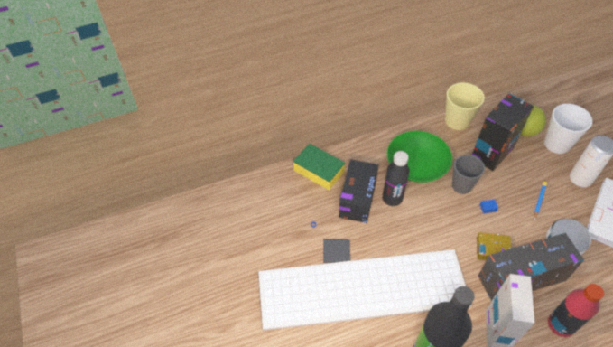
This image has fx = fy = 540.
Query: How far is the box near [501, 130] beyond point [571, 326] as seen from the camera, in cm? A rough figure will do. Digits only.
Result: 19
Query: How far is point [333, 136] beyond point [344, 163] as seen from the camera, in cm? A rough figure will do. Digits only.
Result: 96
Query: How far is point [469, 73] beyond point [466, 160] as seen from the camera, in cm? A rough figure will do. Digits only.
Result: 119
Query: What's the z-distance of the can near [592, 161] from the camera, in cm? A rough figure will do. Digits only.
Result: 123
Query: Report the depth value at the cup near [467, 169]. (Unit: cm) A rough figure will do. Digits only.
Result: 130
